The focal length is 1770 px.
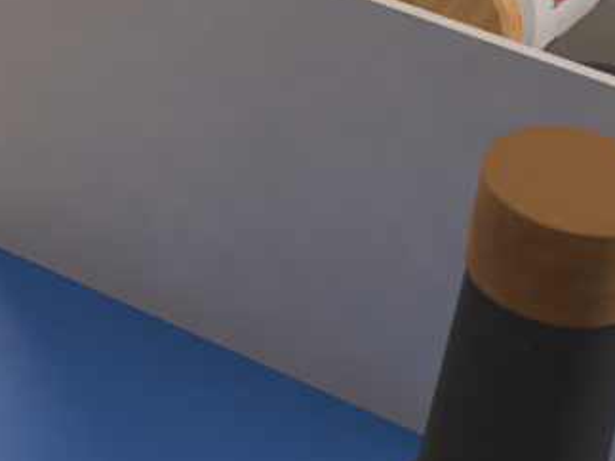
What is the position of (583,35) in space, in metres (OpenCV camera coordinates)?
(0.122, -0.086, 0.780)

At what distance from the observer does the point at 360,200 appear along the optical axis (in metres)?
0.633

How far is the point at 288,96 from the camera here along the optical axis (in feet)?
2.055

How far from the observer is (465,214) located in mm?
613

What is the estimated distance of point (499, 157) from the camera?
271 mm

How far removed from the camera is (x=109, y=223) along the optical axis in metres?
0.700

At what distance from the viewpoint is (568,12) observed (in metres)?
0.652

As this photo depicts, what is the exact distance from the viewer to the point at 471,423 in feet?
0.931

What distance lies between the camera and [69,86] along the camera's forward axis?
2.216 ft

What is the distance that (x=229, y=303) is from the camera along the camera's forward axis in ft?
2.260
